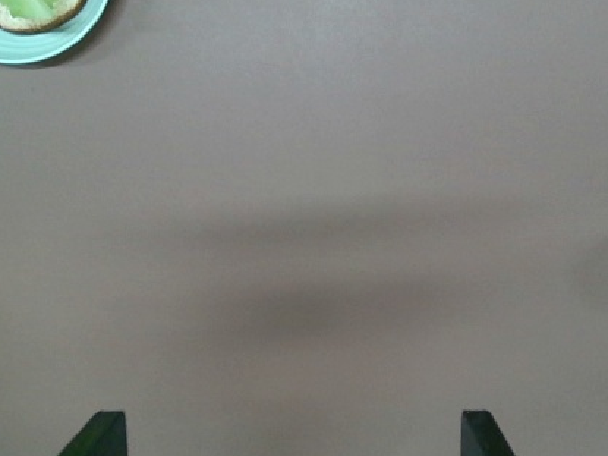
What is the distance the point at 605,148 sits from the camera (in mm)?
525

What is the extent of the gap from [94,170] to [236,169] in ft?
0.45

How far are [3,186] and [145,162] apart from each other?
143 millimetres

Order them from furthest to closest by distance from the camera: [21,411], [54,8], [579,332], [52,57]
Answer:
[21,411] > [579,332] > [52,57] > [54,8]

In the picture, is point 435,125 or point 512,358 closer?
point 435,125

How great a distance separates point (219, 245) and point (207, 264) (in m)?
0.02

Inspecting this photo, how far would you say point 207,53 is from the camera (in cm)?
52.3

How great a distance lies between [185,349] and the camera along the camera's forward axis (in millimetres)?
594

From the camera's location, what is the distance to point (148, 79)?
531 mm

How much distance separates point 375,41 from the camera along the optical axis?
0.51m

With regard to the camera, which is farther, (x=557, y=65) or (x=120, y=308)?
(x=120, y=308)

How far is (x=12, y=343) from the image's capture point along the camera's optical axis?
0.60 meters

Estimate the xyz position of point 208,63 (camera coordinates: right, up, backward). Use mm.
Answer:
(-88, 152, -525)

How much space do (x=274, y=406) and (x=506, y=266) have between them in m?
0.28

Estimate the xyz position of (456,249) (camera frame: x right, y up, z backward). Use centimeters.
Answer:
(15.1, -2.1, -55.6)

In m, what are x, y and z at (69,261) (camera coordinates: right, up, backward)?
(-0.233, -0.033, -0.577)

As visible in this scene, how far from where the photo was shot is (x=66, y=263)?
22.75 inches

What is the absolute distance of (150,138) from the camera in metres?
0.54

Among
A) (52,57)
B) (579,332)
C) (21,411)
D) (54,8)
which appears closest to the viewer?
(54,8)

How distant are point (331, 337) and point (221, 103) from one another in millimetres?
257

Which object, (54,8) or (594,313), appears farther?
(594,313)

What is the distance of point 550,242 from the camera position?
0.55 m

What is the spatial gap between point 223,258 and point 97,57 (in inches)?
8.76
